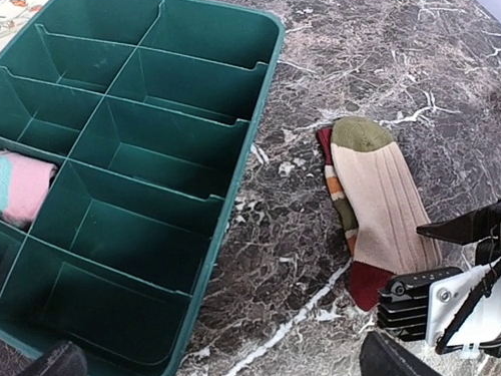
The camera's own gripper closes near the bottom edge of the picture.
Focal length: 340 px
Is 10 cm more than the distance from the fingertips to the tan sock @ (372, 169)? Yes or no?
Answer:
No
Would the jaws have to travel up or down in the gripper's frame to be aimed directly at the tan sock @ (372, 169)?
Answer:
Shift down.
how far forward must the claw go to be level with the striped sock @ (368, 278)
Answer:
Approximately 12.8 cm.
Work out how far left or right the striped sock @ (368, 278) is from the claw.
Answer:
Close to 11.5 cm right.
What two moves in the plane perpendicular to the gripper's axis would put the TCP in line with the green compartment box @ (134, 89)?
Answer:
You'd move 7.8 cm left and 3.9 cm up.
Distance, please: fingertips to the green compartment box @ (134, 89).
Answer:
25.9 cm away.
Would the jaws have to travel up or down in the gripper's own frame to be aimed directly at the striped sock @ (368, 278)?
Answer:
Move the gripper down.
